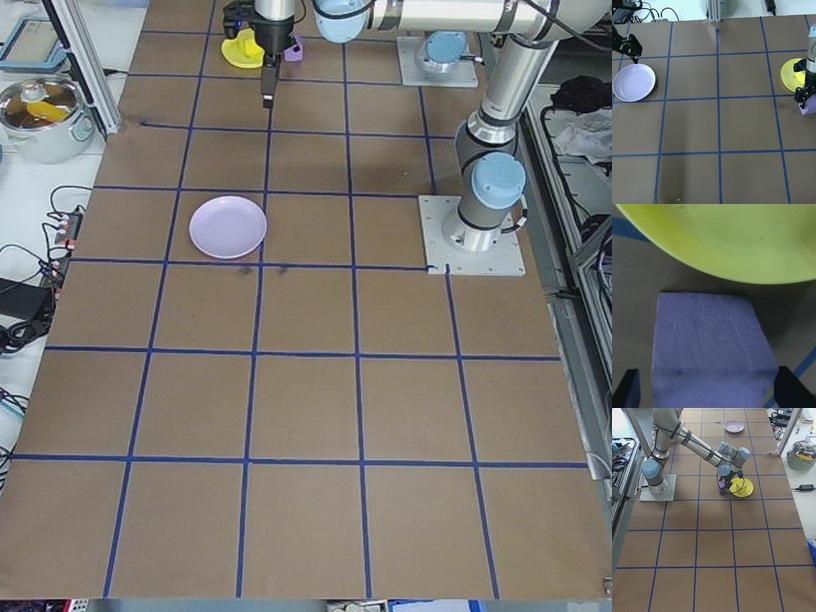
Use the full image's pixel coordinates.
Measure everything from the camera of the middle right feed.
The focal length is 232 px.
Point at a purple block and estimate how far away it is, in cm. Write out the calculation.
Location: (709, 353)
Edge pixels: (653, 350), (771, 350)
Span in pixels = 771 - 653 = 118 px
Actual span: about 6.1 cm
Depth = focal length * actual span / span in pixels = 232 * 6.1 / 118 = 12.0 cm
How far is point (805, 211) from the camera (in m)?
0.122
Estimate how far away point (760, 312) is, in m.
0.168
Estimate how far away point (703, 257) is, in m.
0.121
